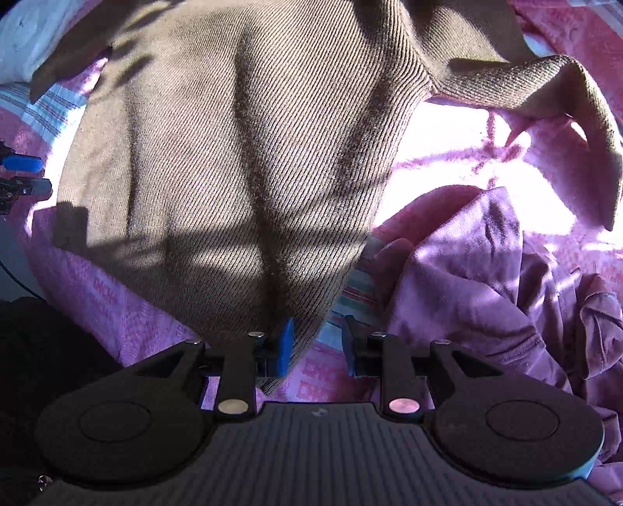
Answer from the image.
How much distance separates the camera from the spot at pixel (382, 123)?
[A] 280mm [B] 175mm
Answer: [B]
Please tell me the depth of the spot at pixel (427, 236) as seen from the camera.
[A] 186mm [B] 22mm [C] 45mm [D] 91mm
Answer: [A]
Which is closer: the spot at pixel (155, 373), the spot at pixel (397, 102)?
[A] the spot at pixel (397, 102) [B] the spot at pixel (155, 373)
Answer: [B]
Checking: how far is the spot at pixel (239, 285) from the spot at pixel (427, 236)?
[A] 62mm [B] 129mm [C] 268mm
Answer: [B]
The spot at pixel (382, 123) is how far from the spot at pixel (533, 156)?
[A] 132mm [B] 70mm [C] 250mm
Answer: [A]
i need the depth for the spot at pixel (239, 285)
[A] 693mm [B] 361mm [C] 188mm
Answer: [C]
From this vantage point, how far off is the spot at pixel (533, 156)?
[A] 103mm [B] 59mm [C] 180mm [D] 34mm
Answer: [C]
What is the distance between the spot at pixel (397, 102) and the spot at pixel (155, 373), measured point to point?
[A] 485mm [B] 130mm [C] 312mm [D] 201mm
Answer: [D]
